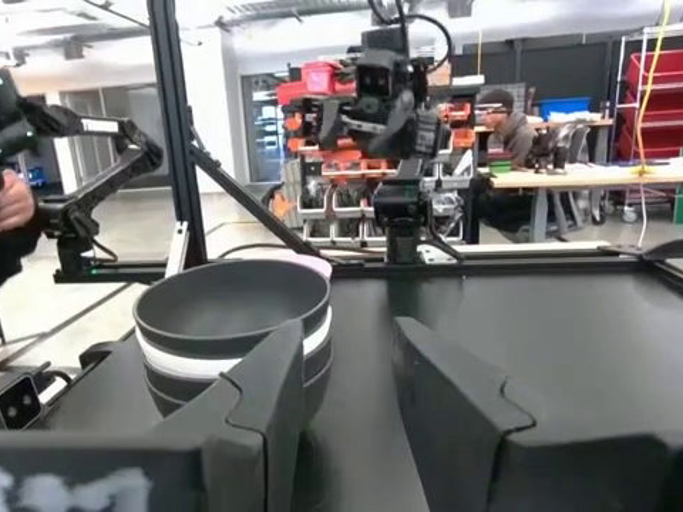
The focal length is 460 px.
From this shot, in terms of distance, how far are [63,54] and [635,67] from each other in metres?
5.500

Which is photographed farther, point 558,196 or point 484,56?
point 484,56

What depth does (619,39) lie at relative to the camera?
399.1 cm

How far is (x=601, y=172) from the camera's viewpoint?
2513 millimetres

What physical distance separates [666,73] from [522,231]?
2.238 meters

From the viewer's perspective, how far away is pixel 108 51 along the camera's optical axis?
4.770 meters

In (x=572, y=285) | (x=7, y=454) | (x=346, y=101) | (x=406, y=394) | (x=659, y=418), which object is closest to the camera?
(x=7, y=454)

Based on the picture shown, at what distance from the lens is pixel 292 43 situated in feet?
16.137

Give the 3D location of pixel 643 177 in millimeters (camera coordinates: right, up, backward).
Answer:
(1435, 377, -2319)

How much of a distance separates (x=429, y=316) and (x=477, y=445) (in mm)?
567

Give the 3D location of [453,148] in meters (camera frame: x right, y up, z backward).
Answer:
(0.532, 0.518, -2.277)

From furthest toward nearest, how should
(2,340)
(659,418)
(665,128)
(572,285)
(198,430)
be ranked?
(665,128) > (2,340) > (572,285) > (659,418) > (198,430)

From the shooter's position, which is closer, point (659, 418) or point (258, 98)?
point (659, 418)

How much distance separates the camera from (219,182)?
0.784 metres

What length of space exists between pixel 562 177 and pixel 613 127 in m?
1.845

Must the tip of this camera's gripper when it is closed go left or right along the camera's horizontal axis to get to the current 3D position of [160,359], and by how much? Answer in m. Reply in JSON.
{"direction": "left", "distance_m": 0.124}

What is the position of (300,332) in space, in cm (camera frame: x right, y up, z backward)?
(-0.9, -1.7, -10.0)

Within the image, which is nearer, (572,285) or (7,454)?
(7,454)

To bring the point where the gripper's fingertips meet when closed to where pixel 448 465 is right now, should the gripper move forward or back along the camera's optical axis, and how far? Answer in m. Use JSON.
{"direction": "back", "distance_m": 0.034}

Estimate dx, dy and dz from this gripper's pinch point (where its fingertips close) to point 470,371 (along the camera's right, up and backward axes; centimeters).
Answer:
(2.0, 0.0, 3.1)

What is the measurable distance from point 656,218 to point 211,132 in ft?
13.901

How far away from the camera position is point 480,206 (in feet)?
9.310

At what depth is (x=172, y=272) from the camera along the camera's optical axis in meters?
0.738

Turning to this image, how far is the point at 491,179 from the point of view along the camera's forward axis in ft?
7.841

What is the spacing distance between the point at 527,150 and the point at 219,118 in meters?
3.497

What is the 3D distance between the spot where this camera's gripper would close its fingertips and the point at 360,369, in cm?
40.2

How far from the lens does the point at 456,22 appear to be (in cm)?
433.6
